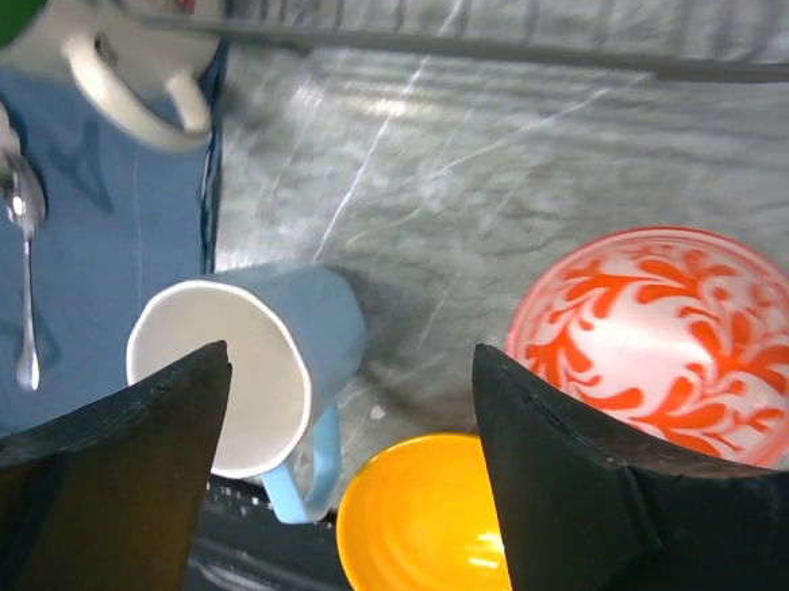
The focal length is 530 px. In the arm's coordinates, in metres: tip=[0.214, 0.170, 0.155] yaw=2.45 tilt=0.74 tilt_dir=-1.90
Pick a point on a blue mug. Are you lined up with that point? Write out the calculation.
Blue mug: pixel (289, 321)
Where the gripper would land if it went straight down: (446, 276)
Error right in the picture ≈ -0.039 m
Error up in the picture ≈ -0.003 m
Picture right, in the arm's axes = (cos(yaw), sin(yaw)) = (cos(2.45), sin(2.45)) = (-0.770, 0.638)
Picture up, in the arm's axes = (-sin(yaw), cos(yaw)) = (-0.638, -0.770)
Move = error right × picture right + error up × picture up = -0.039 × (-0.770, 0.638) + (-0.003) × (-0.638, -0.770) = (0.032, -0.023) m
New position = tip + move = (0.214, 0.170) + (0.032, -0.023) = (0.246, 0.147) m
Distance to move = √(0.032² + (-0.023)²) = 0.039 m
Lined up (within 0.02 m)? 0.039 ≥ 0.02, so no
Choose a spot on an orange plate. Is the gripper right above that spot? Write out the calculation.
Orange plate: pixel (418, 535)
Where the gripper would land if it went straight down: (446, 276)
Error right in the picture ≈ -0.008 m
Error up in the picture ≈ -0.147 m
Picture right, in the arm's axes = (cos(yaw), sin(yaw)) = (cos(2.45), sin(2.45)) = (-0.770, 0.638)
Picture up, in the arm's axes = (-sin(yaw), cos(yaw)) = (-0.638, -0.770)
Move = error right × picture right + error up × picture up = -0.008 × (-0.770, 0.638) + (-0.147) × (-0.638, -0.770) = (0.100, 0.108) m
New position = tip + move = (0.214, 0.170) + (0.100, 0.108) = (0.314, 0.278) m
Distance to move = √(0.100² + 0.108²) = 0.147 m
Lined up (within 0.02 m)? 0.147 ≥ 0.02, so no
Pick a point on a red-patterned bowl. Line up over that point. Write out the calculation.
Red-patterned bowl: pixel (658, 325)
Where the gripper would land if it went straight down: (446, 276)
Error right in the picture ≈ 0.104 m
Error up in the picture ≈ -0.017 m
Picture right, in the arm's axes = (cos(yaw), sin(yaw)) = (cos(2.45), sin(2.45)) = (-0.770, 0.638)
Picture up, in the arm's axes = (-sin(yaw), cos(yaw)) = (-0.638, -0.770)
Move = error right × picture right + error up × picture up = 0.104 × (-0.770, 0.638) + (-0.017) × (-0.638, -0.770) = (-0.069, 0.079) m
New position = tip + move = (0.214, 0.170) + (-0.069, 0.079) = (0.145, 0.249) m
Distance to move = √((-0.069)² + 0.079²) = 0.105 m
Lined up to begin with (within 0.02 m)? 0.105 ≥ 0.02, so no
